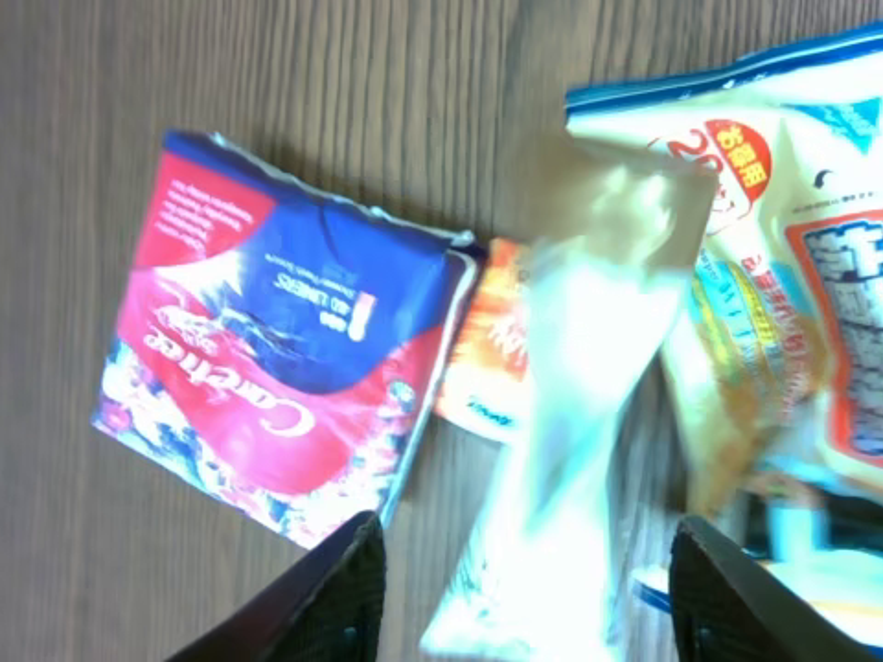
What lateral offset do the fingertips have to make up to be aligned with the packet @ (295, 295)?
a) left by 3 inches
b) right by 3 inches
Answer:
a
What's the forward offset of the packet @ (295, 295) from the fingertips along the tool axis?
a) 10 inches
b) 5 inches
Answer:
b
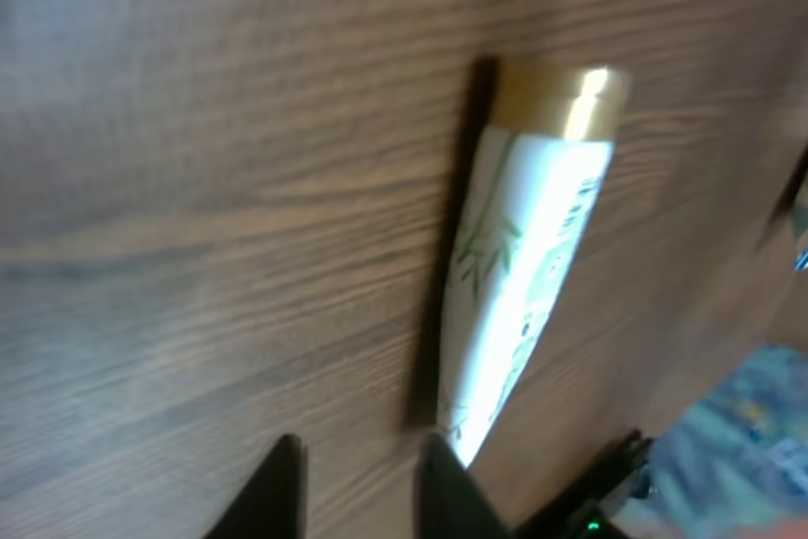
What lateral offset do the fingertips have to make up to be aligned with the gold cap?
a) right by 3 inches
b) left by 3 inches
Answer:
a
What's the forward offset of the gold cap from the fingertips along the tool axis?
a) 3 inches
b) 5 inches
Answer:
b
